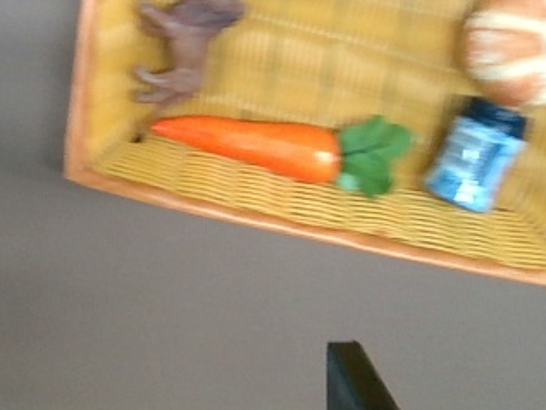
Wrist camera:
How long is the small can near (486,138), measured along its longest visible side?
77 millimeters.
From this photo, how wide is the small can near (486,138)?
46 millimeters.
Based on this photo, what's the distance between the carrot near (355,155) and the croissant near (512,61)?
127 millimeters.
